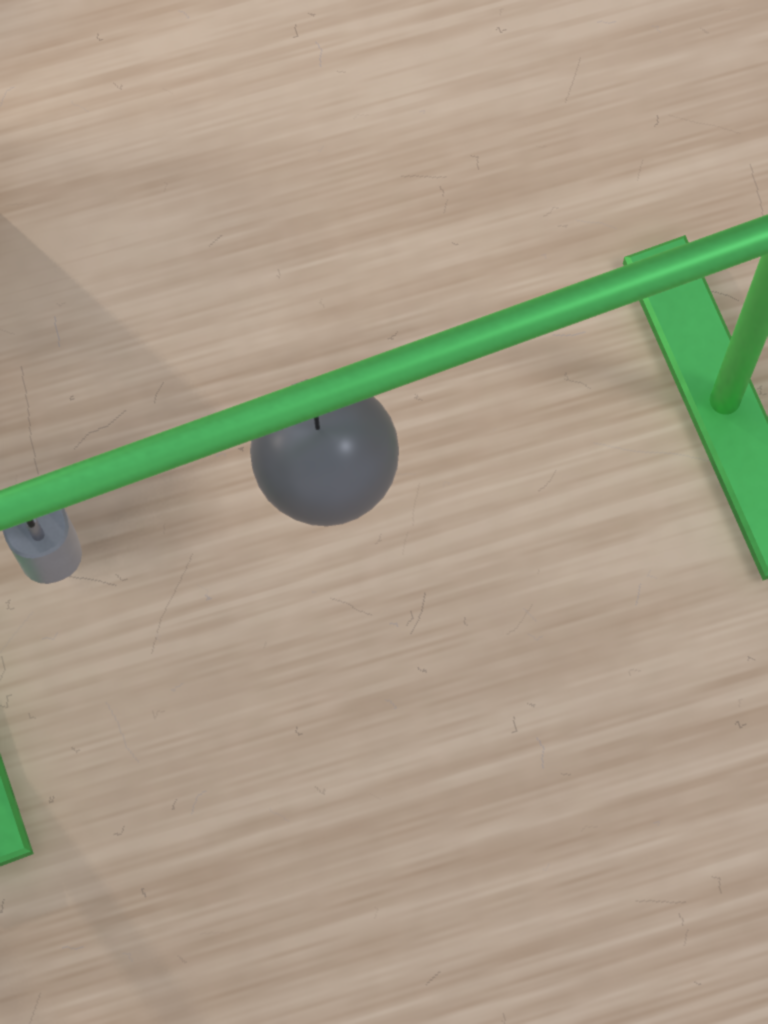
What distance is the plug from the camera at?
Roughly 83.6cm.
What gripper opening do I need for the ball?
It's about 5.4cm across.
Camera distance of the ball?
Approximately 83.8cm.
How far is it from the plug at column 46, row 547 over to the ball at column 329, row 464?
Approximately 10.9cm.
